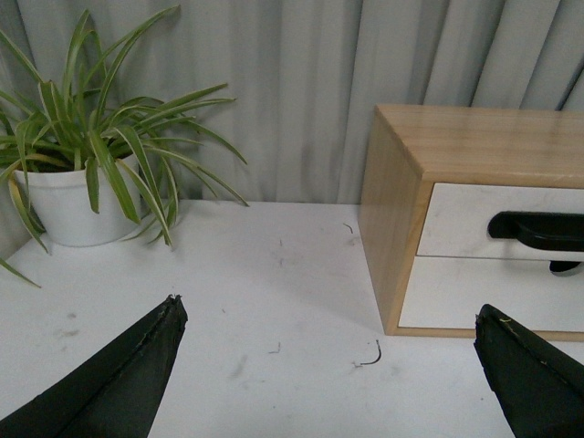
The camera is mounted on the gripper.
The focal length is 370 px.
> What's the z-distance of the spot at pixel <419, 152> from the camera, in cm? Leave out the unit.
36
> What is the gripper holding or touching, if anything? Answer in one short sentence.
The gripper isn't holding anything.
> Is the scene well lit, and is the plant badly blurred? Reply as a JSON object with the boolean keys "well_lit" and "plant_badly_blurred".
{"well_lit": true, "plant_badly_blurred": false}
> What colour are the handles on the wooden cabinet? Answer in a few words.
Black
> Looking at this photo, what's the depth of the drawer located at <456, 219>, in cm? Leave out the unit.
34
